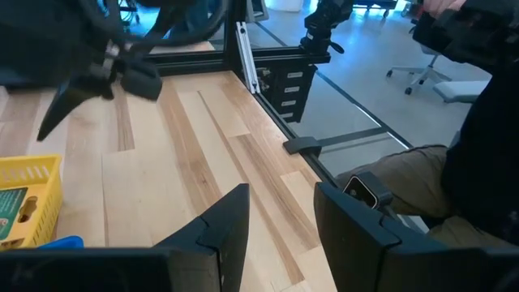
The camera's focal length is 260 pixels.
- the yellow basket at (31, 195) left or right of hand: left
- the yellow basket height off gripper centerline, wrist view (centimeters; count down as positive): +8
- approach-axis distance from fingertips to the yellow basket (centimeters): 14
